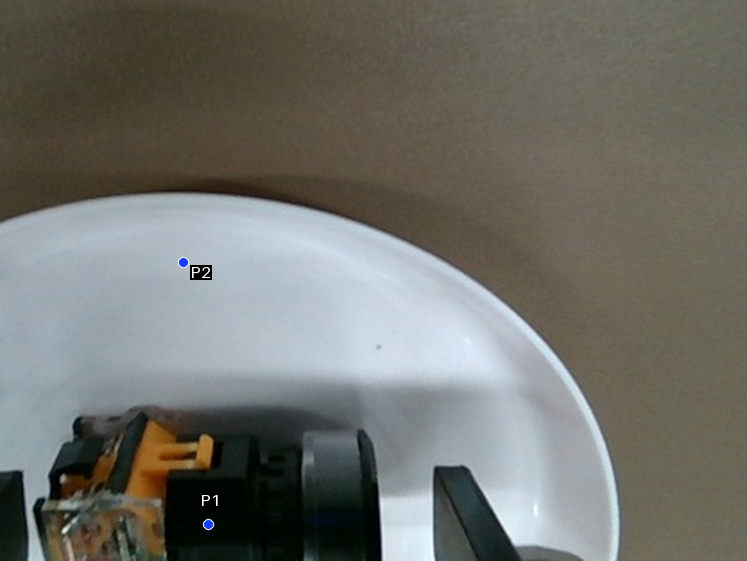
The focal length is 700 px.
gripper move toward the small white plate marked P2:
0.008 metres left, 0.055 metres up, 0.018 metres back
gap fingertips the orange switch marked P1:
0.031 metres
